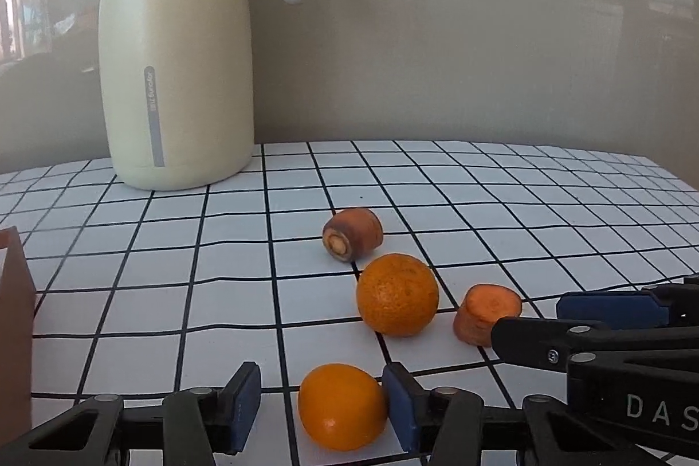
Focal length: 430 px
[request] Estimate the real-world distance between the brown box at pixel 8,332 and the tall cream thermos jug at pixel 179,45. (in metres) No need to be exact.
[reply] 0.23 metres
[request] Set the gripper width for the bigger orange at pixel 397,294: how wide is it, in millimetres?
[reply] 39 millimetres
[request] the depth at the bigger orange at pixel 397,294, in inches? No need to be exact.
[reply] 7 inches
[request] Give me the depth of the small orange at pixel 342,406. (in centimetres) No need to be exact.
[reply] 13 centimetres
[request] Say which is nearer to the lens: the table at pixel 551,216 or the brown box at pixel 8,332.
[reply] the brown box
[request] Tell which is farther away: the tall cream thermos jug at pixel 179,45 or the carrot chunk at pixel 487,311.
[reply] the tall cream thermos jug
